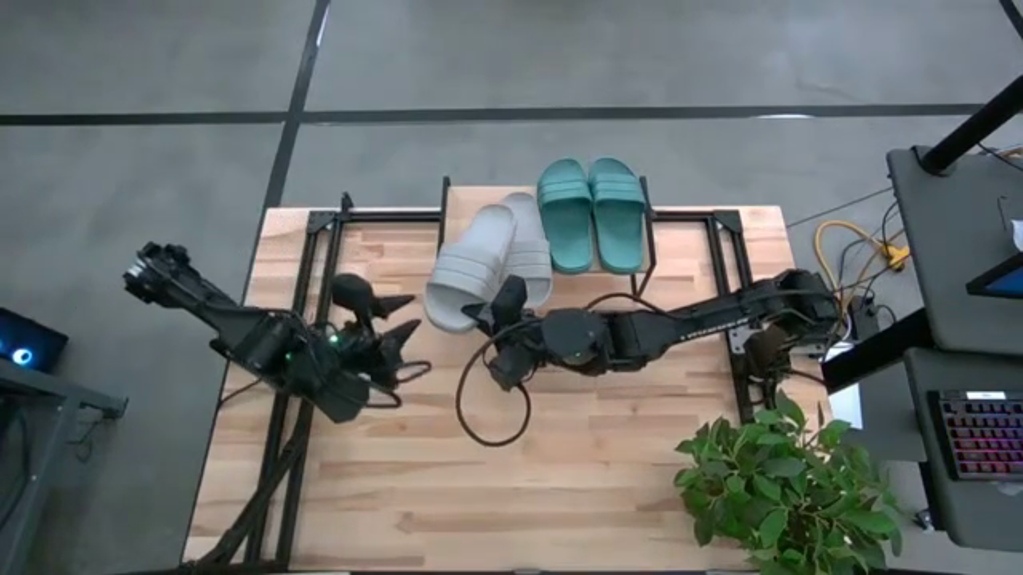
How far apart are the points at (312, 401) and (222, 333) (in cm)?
14.4
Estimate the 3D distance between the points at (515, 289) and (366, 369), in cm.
22.7
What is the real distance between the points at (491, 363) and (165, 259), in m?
0.450
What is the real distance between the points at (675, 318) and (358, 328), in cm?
42.7
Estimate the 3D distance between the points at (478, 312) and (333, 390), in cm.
23.1
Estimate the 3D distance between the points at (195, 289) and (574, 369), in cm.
50.1
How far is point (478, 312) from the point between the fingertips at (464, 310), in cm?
3.4
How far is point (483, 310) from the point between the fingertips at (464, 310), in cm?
3.9
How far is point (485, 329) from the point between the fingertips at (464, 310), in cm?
4.4
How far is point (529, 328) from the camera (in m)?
0.701
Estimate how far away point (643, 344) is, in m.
0.663
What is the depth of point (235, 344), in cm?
60.7
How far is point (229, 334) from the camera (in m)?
0.615
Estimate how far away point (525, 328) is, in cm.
70.2
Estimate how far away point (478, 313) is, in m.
0.736
